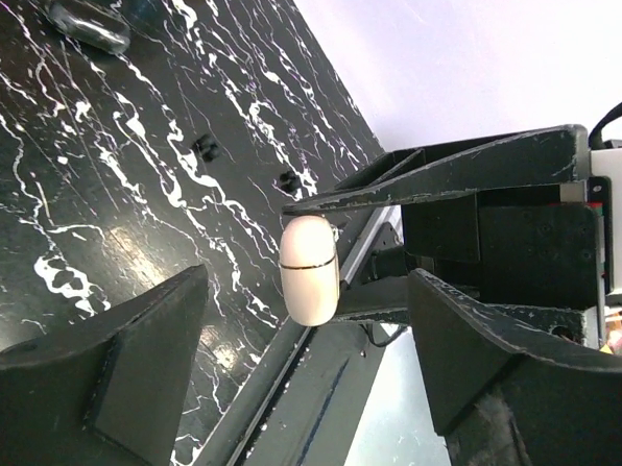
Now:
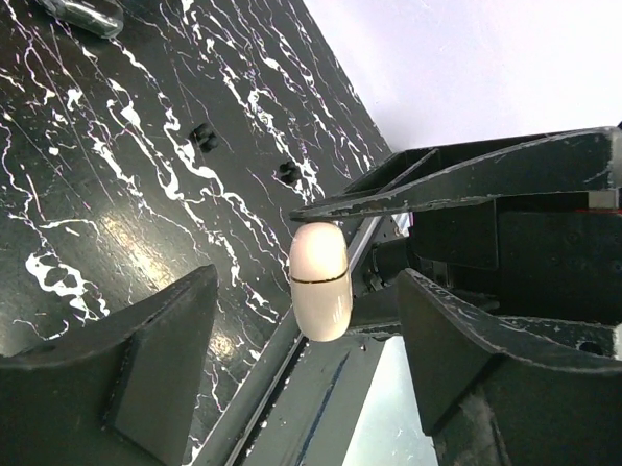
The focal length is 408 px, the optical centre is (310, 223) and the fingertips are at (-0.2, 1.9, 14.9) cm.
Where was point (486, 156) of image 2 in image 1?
[463, 153]
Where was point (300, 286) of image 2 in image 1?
[289, 272]
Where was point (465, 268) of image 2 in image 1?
[451, 262]
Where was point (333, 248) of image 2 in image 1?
[321, 237]
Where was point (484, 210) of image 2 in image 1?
[465, 205]
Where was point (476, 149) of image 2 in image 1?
[456, 148]
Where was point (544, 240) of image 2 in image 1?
[522, 236]
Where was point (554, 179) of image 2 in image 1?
[526, 173]
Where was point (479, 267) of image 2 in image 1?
[463, 260]
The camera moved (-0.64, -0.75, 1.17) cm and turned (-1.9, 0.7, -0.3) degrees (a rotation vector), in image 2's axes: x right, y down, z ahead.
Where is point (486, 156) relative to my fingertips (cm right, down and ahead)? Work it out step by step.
Same point in image 1: (463, 153)
Lens distortion: small
Without the rotation = (463, 153) rotated by (1.9, -0.7, 0.3) degrees = (459, 140)
Parallax in x = 459 - 486 = -27 px
Pixels from centre = 459 - 310 = 149 px
Depth = (focal length × move right - pixels from centre × move ahead) / parallax = (408 × (-0.64) - 149 × 1.17) / (-27) = (-261.12 - 174.33) / (-27) = -435.45 / (-27) = 16.1 cm
Right of the camera = (x - centre x) × depth / focal length = (486 - 310) × 16.1 / 408 = 6.9 cm
Down from the camera = (y - centre y) × depth / focal length = (156 - 223) × 16.1 / 408 = -2.6 cm
From the fingertips = (right, down, depth) - fingertips = (6.9, -2.6, 16.1) - (-0.2, 1.9, 14.9) = (7.1, -4.5, 1.2) cm
Would the fingertips close on that exact spot? no
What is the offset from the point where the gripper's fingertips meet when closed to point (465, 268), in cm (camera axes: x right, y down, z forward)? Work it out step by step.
Same point in image 1: (451, 262)
Lens distortion: small
Without the rotation = (451, 262) rotated by (1.9, -0.7, 0.3) degrees = (445, 249)
Parallax in x = 445 - 465 = -20 px
Pixels from centre = 445 - 310 = 135 px
Depth = (focal length × move right - pixels from centre × move ahead) / parallax = (408 × (-0.64) - 135 × 1.17) / (-20) = (-261.12 - 157.95) / (-20) = -419.07 / (-20) = 21.0 cm
Right of the camera = (x - centre x) × depth / focal length = (465 - 310) × 21.0 / 408 = 8.0 cm
Down from the camera = (y - centre y) × depth / focal length = (268 - 223) × 21.0 / 408 = 2.3 cm
From the fingertips = (right, down, depth) - fingertips = (8.0, 2.3, 21.0) - (-0.2, 1.9, 14.9) = (8.2, 0.4, 6.1) cm
Would the fingertips close on that exact spot? no
